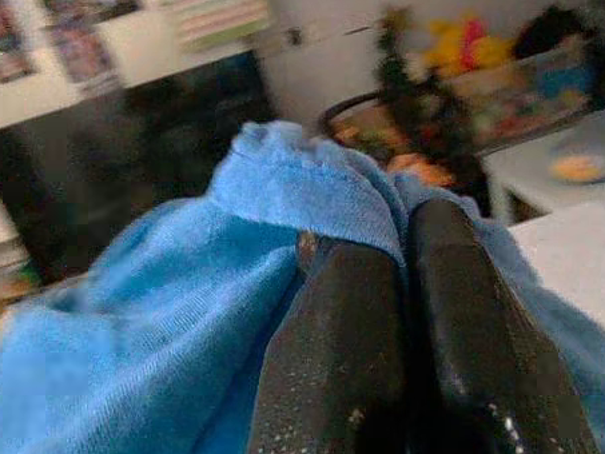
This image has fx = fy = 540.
The spot at pixel (135,293) is how far from the camera? Answer: 13.8 centimeters
What's the camera's distance to the spot at pixel (227,233)? Answer: 11.8 centimeters
Which one is farther, camera-wise: the spot at pixel (94,425) or the spot at pixel (319,279)? Answer: The spot at pixel (94,425)
Measure the straight-line distance from the spot at pixel (305,183) to the spot at pixel (136,409). Answer: 4.8 centimeters
Where along the depth axis is the spot at pixel (223,210), counting from the camera? Answer: 11.7 centimeters
Depth to the spot at pixel (305,183), please. Answer: 9.5 centimeters
